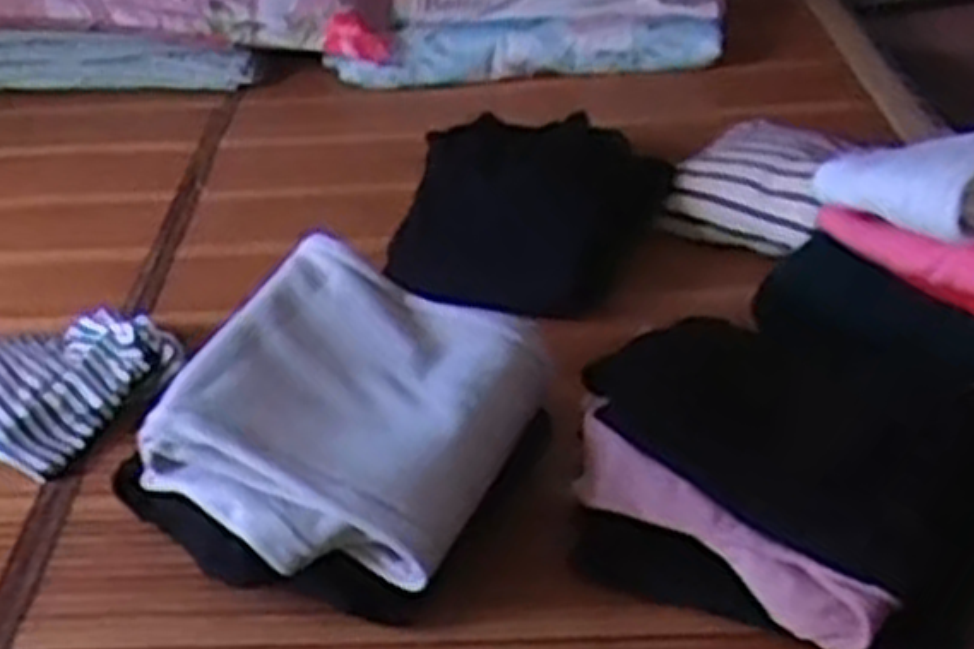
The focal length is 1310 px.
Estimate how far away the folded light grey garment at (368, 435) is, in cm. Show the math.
Edge pixels: (457, 306), (282, 575)
Real size ≈ 23.2 cm
Size in pixels = sqrt((457 - 282)^2 + (575 - 306)^2) = 321 px
Depth = focal length * real size / size in pixels = 1310 * 23.2 / 321 = 94.7 cm
